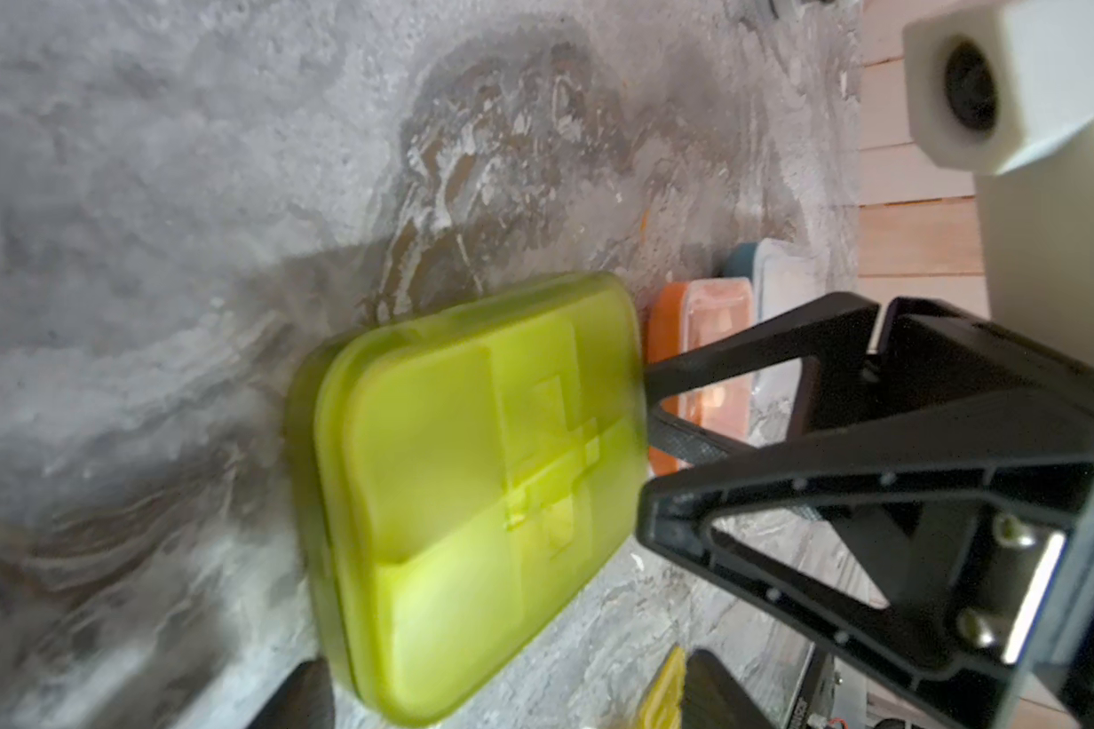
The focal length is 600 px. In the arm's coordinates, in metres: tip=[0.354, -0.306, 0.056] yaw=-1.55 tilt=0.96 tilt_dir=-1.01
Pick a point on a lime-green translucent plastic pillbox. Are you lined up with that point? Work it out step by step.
Lime-green translucent plastic pillbox: at (462, 497)
Going straight down, the gripper lands at: (429, 640)
Gap right in the picture ≈ 0.007 m
Gap up in the picture ≈ 0.023 m
Picture right, in the arm's axes = (cos(yaw), sin(yaw)) = (cos(-1.55), sin(-1.55)) = (0.021, -1.000)
Picture up, in the arm's axes = (-sin(yaw), cos(yaw)) = (1.000, 0.021)
Move = gap right · picture right + gap up · picture up = 0.007 · (0.021, -1.000) + 0.023 · (1.000, 0.021) = (0.023, -0.007) m
Target = tip + move = (0.354, -0.306) + (0.023, -0.007) = (0.377, -0.313) m
Length of the move = √(0.023² + (-0.007)²) = 0.024 m
Lined up (within 0.02 m)? 0.024 ≥ 0.02, so no
